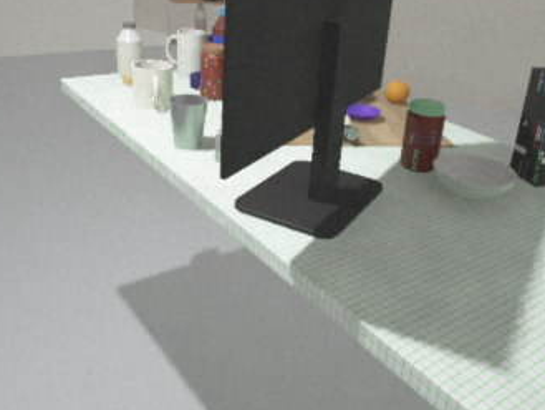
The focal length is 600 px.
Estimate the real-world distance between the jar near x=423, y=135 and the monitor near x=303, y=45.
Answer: 349 millimeters.
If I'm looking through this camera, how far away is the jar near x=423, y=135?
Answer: 1013 millimeters.
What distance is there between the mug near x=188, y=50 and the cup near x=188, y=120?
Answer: 486 millimeters.
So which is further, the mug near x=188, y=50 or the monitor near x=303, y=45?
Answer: The mug.
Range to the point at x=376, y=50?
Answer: 1000 millimeters.
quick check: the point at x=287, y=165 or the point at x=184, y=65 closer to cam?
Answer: The point at x=287, y=165.
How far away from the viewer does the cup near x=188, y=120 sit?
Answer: 1041 millimeters.
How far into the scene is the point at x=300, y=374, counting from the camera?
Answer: 1934 millimeters.
